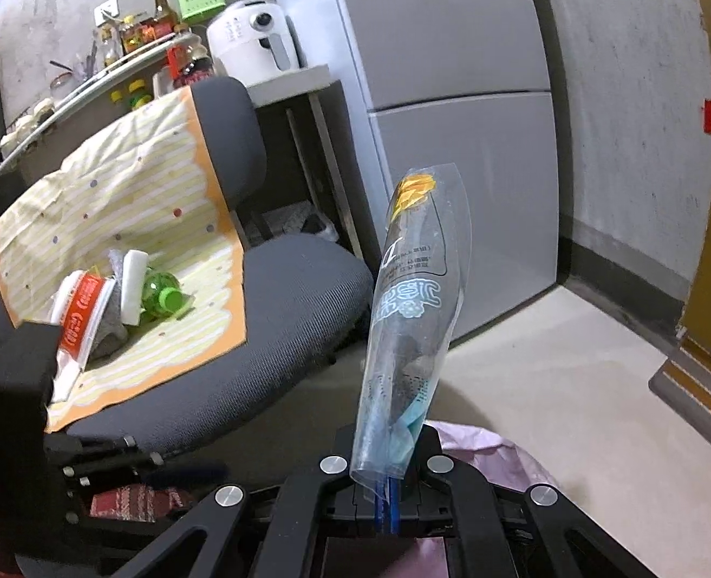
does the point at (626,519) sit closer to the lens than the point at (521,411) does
Yep.
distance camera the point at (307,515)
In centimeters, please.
About 5.9 centimetres.
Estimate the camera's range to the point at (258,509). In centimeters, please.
About 6.8 centimetres.
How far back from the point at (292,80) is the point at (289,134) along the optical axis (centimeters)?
About 40.8 centimetres.
